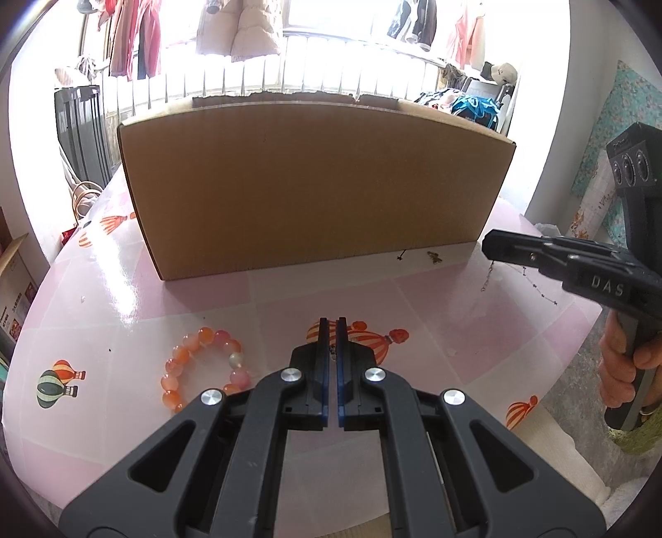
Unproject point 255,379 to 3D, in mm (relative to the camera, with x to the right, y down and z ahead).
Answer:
(-39, 58, 115)

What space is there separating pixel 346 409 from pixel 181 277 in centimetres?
14.8

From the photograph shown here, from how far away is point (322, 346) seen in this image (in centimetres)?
9.6

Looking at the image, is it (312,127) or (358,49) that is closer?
(312,127)

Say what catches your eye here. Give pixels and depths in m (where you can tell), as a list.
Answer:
- box (315,186): 0.144 m
- thin strand (487,280)
- pink balloon-print table (435,315): 0.160 m
- orange bead bracelet (203,364)

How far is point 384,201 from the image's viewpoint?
0.17m

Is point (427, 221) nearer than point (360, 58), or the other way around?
point (427, 221)

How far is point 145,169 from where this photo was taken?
0.10m

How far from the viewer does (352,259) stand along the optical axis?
0.641 feet

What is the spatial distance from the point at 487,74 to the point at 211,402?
7.288ft

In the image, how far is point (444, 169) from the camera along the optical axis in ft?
0.53

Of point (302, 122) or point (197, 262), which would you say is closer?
point (302, 122)

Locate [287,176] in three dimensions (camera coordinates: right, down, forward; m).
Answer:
(-0.025, -0.049, 0.134)

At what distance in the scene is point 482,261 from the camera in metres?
0.21

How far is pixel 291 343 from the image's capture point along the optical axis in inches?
5.31

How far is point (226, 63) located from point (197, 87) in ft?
0.87

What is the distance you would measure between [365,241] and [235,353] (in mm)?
120

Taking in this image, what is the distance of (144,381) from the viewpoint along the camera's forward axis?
99 millimetres
